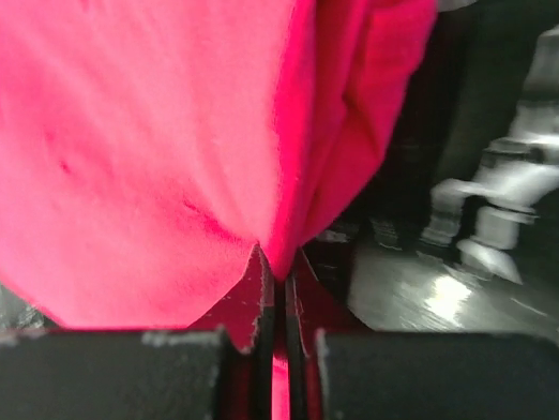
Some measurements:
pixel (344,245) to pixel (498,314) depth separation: 2.2 cm.
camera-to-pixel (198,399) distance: 3.2 cm.
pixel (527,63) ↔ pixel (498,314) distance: 7.9 cm.
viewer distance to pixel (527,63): 10.9 cm.
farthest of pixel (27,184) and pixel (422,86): Pixel (27,184).
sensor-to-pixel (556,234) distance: 12.0 cm.
